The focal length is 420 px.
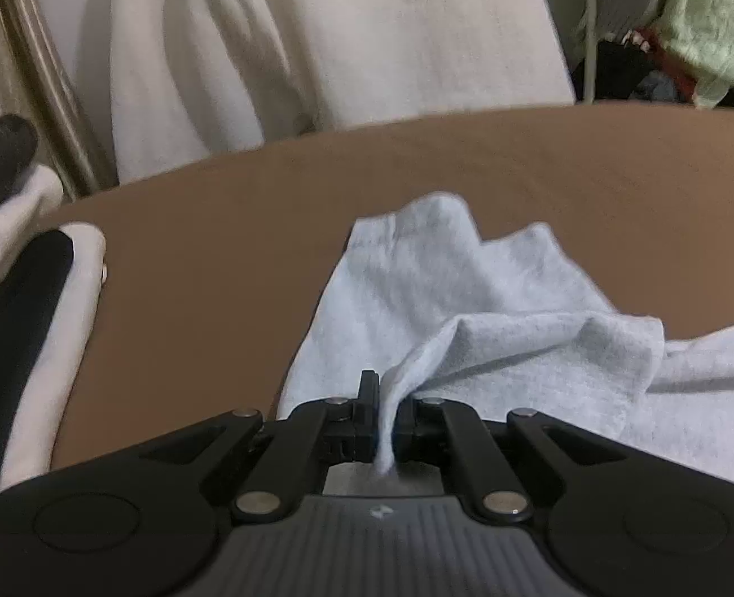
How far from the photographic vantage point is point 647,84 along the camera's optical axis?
2.376 feet

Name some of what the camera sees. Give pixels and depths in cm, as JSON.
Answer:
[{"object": "cream curtain", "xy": [316, 47], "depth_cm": 51.9}, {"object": "brown table", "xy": [193, 284], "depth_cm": 31.0}]

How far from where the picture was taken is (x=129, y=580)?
1.56 inches

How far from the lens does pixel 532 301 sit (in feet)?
0.752

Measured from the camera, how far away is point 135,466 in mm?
64

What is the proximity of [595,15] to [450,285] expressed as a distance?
2.797 ft

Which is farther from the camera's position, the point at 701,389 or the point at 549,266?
the point at 549,266

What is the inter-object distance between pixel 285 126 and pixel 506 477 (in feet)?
2.241

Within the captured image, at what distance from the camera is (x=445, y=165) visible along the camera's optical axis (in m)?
0.380

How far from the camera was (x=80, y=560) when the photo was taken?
40 mm

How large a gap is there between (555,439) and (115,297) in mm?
347

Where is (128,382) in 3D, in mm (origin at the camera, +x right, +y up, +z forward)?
(-162, -57, 248)

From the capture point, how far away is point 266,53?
0.549m

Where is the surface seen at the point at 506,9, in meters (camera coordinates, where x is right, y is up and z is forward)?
(0.228, 0.478, 0.545)

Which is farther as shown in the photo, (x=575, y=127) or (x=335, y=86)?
(x=335, y=86)

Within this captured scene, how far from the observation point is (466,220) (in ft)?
0.889

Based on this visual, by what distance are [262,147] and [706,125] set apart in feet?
2.031

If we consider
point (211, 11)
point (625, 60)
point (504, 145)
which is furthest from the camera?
point (625, 60)
